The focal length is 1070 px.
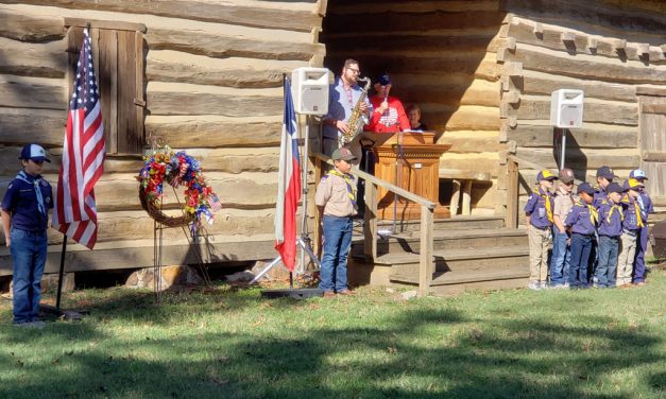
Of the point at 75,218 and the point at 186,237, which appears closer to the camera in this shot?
the point at 75,218

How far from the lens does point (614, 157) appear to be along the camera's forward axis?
17.0m

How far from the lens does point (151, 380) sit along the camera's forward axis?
24.0 ft

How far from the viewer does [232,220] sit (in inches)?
490

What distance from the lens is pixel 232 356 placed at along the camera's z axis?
322 inches

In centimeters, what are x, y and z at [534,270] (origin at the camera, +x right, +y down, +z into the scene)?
(248, 87, 1316)

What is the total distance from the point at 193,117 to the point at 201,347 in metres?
4.23

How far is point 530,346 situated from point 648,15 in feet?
34.0

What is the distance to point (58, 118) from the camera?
1120cm

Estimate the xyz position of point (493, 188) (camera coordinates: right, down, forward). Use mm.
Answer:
(2310, -161, 15391)

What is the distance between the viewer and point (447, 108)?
16031mm

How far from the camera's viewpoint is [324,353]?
8.35 metres

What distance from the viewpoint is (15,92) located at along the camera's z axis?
11.0 m

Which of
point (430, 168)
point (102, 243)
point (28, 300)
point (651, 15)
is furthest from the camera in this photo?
point (651, 15)

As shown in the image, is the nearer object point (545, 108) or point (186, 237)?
point (186, 237)

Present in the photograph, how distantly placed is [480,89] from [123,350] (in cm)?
864

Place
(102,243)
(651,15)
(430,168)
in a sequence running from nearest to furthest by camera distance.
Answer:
1. (102,243)
2. (430,168)
3. (651,15)

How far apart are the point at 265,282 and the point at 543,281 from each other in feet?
11.3

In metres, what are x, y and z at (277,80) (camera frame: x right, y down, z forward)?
(-0.66, -1.42, 12.68)

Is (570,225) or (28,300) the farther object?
(570,225)

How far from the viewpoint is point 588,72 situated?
16.5 meters

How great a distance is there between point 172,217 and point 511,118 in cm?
570

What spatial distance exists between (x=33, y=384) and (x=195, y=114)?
544 cm
